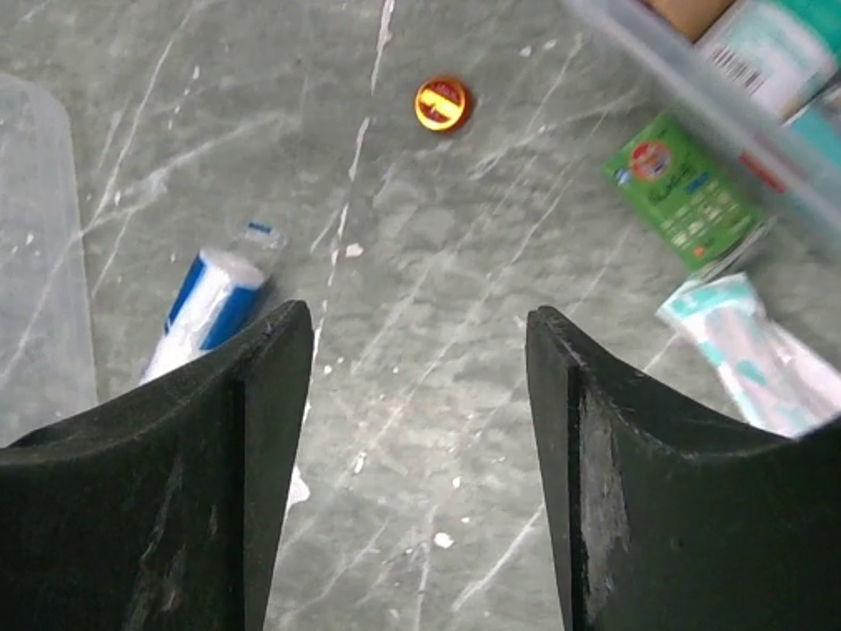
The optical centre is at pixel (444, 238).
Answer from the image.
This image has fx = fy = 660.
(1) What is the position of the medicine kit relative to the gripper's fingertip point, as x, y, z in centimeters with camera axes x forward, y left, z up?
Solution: (1.0, -5.3, 6.4)
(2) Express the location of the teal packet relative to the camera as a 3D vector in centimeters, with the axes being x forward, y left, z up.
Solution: (25.0, -12.0, -4.4)
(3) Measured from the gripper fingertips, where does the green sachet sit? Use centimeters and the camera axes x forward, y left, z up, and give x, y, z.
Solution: (10.2, -9.3, 3.7)
